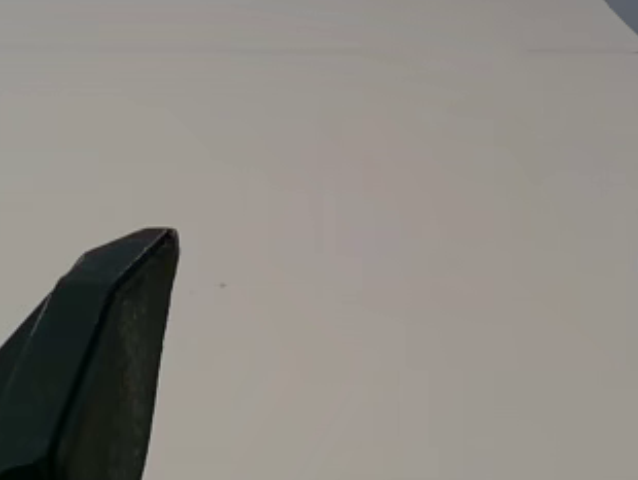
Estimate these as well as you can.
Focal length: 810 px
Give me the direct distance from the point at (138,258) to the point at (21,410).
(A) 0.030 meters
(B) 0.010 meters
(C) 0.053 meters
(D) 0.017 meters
A
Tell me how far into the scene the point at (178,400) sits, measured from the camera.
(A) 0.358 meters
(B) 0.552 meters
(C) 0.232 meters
C
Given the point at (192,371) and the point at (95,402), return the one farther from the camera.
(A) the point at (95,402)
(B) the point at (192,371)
B
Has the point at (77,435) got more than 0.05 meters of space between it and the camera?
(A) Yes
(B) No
A
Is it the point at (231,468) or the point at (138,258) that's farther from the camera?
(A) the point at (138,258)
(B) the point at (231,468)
B
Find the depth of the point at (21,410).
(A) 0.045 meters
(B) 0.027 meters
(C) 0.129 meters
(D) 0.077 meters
D
